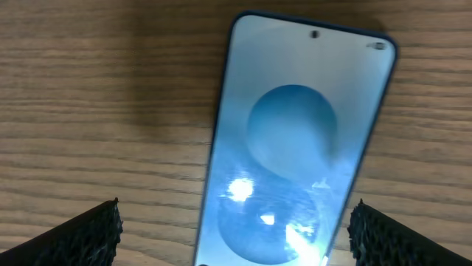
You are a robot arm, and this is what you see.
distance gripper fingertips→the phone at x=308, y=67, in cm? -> Right now, the phone at x=308, y=67 is 7.2 centimeters from the gripper tips.
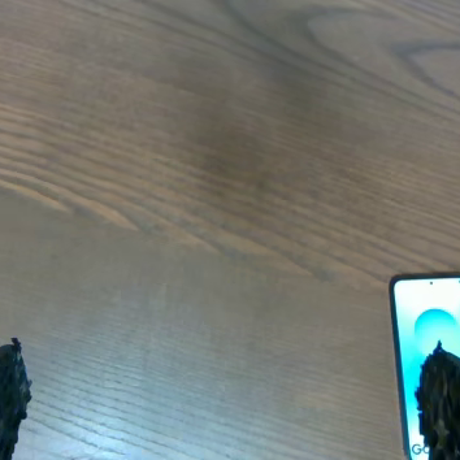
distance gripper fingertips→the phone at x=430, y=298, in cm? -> Right now, the phone at x=430, y=298 is 34.0 centimeters from the gripper tips.
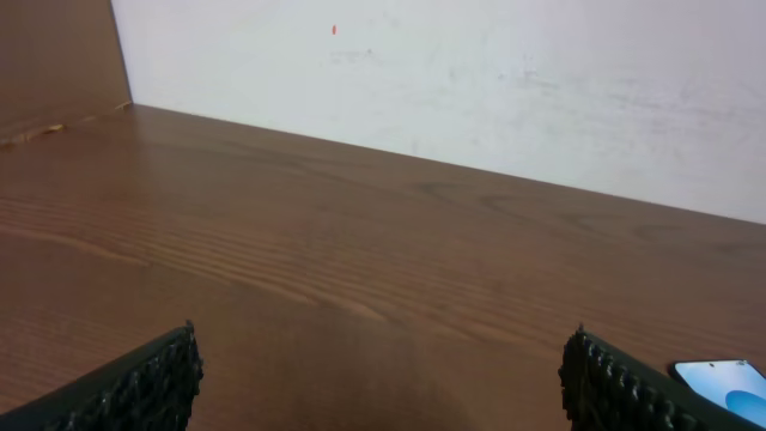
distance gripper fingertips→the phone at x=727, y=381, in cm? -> Right now, the phone at x=727, y=381 is 34.9 centimeters from the gripper tips.
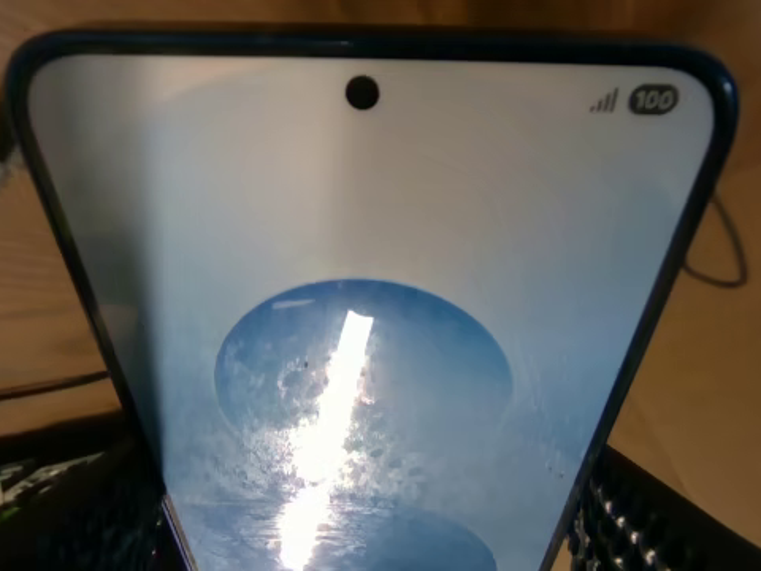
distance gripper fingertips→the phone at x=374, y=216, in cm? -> Right now, the phone at x=374, y=216 is 5.2 centimeters from the gripper tips.
